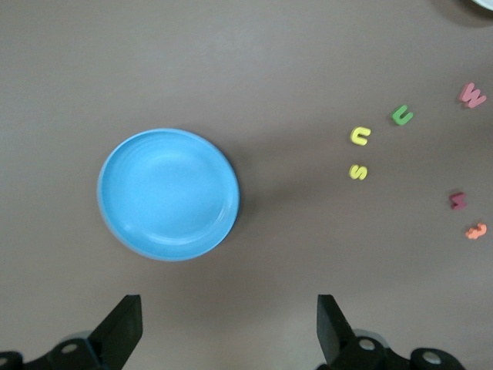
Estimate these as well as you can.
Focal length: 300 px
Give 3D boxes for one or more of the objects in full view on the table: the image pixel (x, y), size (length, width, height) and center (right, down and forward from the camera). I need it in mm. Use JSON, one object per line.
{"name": "blue plate", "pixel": [166, 194], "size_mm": [193, 191, 23], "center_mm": [-110, 16, 438]}

